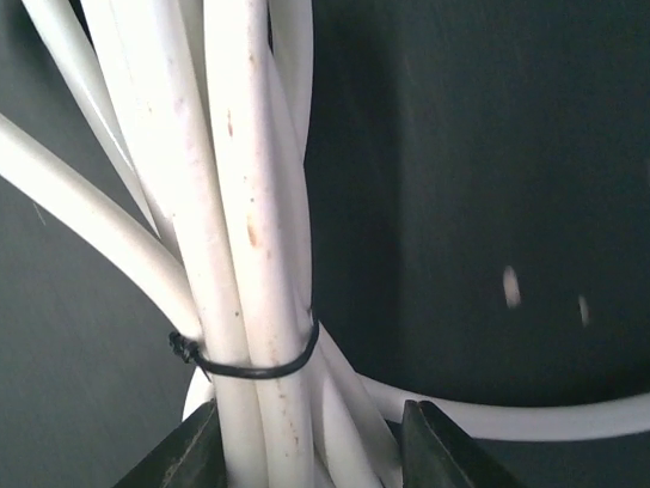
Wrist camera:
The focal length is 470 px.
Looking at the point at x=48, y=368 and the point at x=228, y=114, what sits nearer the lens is the point at x=228, y=114.
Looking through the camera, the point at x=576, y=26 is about 9.5 centimetres away.
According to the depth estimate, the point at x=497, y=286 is 10.4 centimetres from the camera.
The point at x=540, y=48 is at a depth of 9.6 centimetres.
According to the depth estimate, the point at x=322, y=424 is 8.2 centimetres from the camera.
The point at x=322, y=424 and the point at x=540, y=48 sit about 8.4 centimetres from each other.
